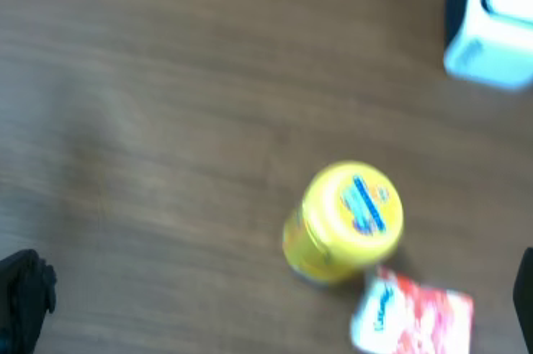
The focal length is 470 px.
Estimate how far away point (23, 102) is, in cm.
35.1
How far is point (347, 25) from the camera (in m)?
0.456
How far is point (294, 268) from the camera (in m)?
0.321
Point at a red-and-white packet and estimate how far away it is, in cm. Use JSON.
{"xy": [412, 318], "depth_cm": 29.8}
